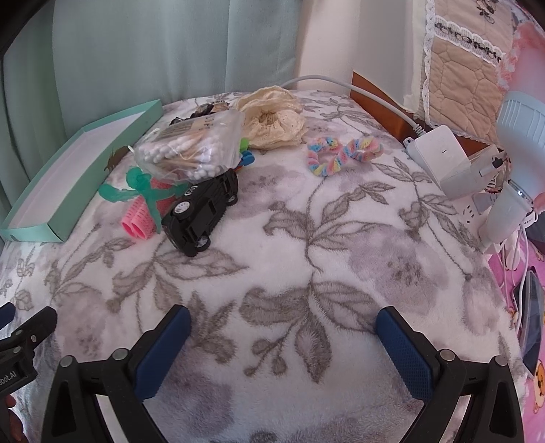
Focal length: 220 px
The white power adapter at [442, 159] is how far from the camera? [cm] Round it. ~20 centimeters
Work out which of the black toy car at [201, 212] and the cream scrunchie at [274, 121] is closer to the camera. The black toy car
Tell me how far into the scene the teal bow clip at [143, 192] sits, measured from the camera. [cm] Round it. ~14 centimeters
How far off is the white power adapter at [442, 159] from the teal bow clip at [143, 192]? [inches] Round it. ~12 inches
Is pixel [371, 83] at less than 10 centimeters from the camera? No
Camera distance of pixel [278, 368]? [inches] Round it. ~4 inches
